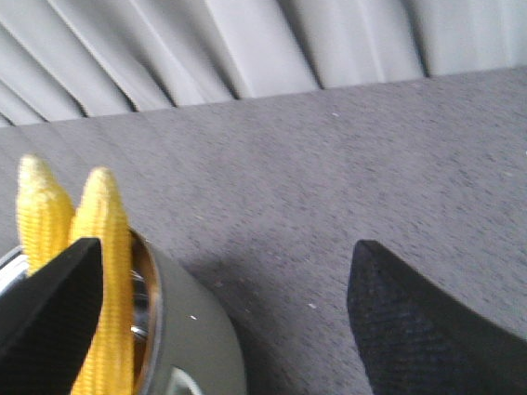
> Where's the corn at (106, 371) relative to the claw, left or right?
The lateral correction needed for the corn at (106, 371) is to the left.
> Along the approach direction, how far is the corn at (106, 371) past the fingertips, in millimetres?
The corn at (106, 371) lies ahead of the gripper tips, along the gripper axis, by 141 mm.
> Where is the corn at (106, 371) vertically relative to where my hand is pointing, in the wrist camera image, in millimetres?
According to the wrist camera, the corn at (106, 371) sits relative to the claw's center line at 176 mm down.
